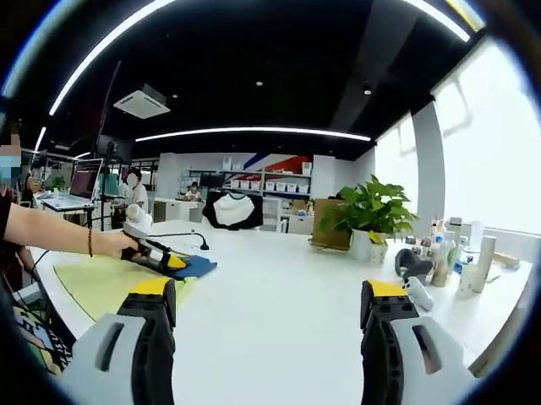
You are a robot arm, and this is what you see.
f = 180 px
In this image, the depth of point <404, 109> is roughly 2.12 metres.
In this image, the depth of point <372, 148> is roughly 3.94 metres.
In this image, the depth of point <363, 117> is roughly 2.95 metres.
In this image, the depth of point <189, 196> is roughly 4.61 metres.
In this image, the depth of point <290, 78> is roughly 2.20 metres.
